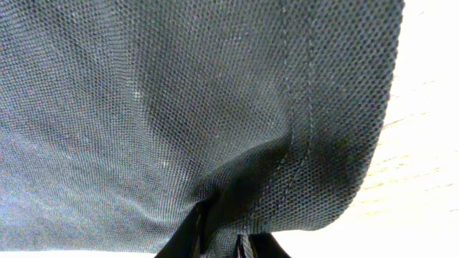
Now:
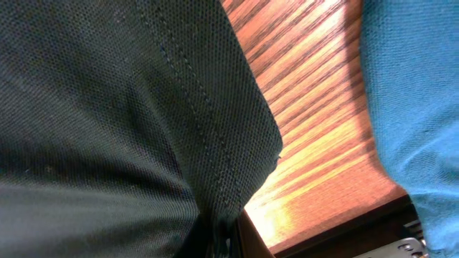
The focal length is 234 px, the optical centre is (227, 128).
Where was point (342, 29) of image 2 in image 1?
out of view
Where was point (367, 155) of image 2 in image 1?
out of view
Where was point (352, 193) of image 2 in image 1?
out of view
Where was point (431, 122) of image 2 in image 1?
out of view
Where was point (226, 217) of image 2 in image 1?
on the gripper
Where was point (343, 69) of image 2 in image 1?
out of view
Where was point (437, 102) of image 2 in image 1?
out of view
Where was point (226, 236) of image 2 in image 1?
on the gripper
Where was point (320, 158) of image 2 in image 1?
out of view
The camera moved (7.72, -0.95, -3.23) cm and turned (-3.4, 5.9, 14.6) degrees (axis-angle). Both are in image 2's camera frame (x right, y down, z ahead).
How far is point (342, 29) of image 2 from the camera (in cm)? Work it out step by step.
In image 1: out of view, so can't triangulate
Depth ≈ 8.4 cm
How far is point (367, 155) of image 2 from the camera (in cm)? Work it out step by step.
In image 1: out of view, so can't triangulate
Depth ≈ 14.1 cm
